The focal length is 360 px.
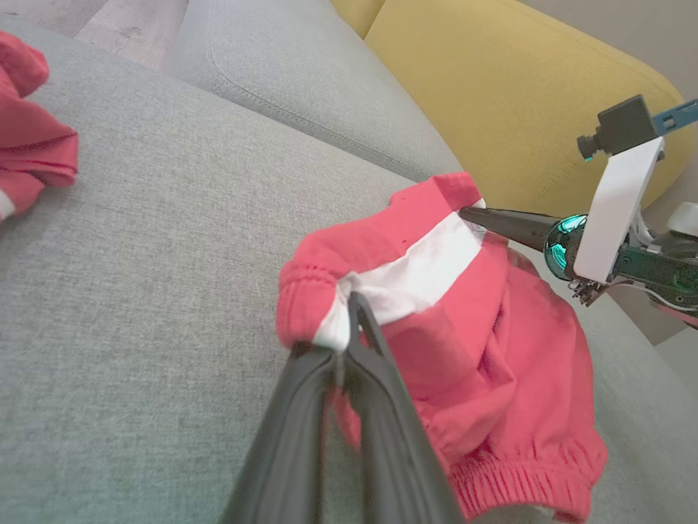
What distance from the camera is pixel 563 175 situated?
0.669 m

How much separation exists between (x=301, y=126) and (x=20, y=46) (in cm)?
39.3

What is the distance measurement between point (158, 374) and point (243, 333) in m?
0.037

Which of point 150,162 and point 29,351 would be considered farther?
point 150,162

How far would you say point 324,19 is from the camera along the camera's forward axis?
1037 millimetres

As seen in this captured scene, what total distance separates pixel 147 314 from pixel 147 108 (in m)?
0.156

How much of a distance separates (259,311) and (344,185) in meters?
0.167

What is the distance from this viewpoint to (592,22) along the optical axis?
39.01 inches

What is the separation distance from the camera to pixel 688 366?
2.828 ft

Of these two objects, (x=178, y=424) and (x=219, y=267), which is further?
(x=219, y=267)

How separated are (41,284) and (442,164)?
659 millimetres

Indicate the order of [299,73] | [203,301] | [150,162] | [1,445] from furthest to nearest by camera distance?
[299,73] → [150,162] → [203,301] → [1,445]

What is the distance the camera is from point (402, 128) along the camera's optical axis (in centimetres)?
65.6

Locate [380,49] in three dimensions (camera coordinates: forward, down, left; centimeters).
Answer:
(126.2, -74.0, -11.1)

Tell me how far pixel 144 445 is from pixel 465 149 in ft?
2.805

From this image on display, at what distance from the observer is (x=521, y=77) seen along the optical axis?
0.759 meters

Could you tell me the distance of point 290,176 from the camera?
10.16 inches

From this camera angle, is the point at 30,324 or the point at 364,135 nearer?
the point at 30,324

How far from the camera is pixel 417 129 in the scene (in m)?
0.714

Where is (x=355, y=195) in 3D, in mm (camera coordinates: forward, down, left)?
(296, -55, -5)

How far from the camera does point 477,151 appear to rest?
80.4cm

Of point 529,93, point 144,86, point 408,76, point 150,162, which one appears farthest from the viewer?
point 408,76

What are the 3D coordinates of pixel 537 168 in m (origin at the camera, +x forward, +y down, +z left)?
(0.690, -0.179, -0.362)
